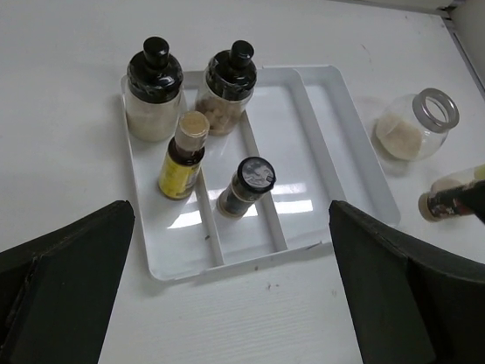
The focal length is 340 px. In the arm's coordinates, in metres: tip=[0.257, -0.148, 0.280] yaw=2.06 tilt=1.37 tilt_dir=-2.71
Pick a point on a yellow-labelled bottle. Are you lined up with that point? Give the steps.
Yellow-labelled bottle: at (185, 148)
Where the gripper would land if it went straight down: (169, 291)
Gap right in the picture ≈ -0.008 m (measured parallel to the ground, though from here the point appears right of the landing spot)
Gap up in the picture ≈ 0.106 m
Picture right, in the arm's axes = (cos(yaw), sin(yaw)) = (cos(2.06), sin(2.06)) = (-0.470, 0.883)
Picture up, in the arm's axes = (-sin(yaw), cos(yaw)) = (-0.883, -0.470)
Move = gap right · picture right + gap up · picture up = -0.008 · (-0.470, 0.883) + 0.106 · (-0.883, -0.470) = (-0.090, -0.057) m
New position = tip + move = (0.257, -0.148) + (-0.090, -0.057) = (0.167, -0.205) m
Distance to move = √((-0.090)² + (-0.057)²) = 0.107 m
Lined up (within 0.02 m)? 0.107 ≥ 0.02, so no
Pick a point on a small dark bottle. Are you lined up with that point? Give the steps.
Small dark bottle: at (253, 178)
Where the gripper would land if it went straight down: (169, 291)
Gap right in the picture ≈ 0.065 m
Gap up in the picture ≈ 0.096 m
Picture right, in the arm's axes = (cos(yaw), sin(yaw)) = (cos(2.06), sin(2.06)) = (-0.470, 0.883)
Picture up, in the arm's axes = (-sin(yaw), cos(yaw)) = (-0.883, -0.470)
Move = gap right · picture right + gap up · picture up = 0.065 · (-0.470, 0.883) + 0.096 · (-0.883, -0.470) = (-0.115, 0.012) m
New position = tip + move = (0.257, -0.148) + (-0.115, 0.012) = (0.142, -0.136) m
Distance to move = √((-0.115)² + 0.012²) = 0.116 m
Lined up (within 0.02 m)? 0.116 ≥ 0.02, so no
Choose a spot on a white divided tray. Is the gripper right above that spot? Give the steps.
White divided tray: at (300, 123)
Where the gripper would land if it went straight down: (169, 291)
Gap right in the picture ≈ 0.173 m
Gap up in the picture ≈ 0.249 m
Picture right, in the arm's axes = (cos(yaw), sin(yaw)) = (cos(2.06), sin(2.06)) = (-0.470, 0.883)
Picture up, in the arm's axes = (-sin(yaw), cos(yaw)) = (-0.883, -0.470)
Move = gap right · picture right + gap up · picture up = 0.173 · (-0.470, 0.883) + 0.249 · (-0.883, -0.470) = (-0.301, 0.036) m
New position = tip + move = (0.257, -0.148) + (-0.301, 0.036) = (-0.044, -0.112) m
Distance to move = √((-0.301)² + 0.036²) = 0.303 m
Lined up (within 0.02 m)? 0.303 ≥ 0.02, so no
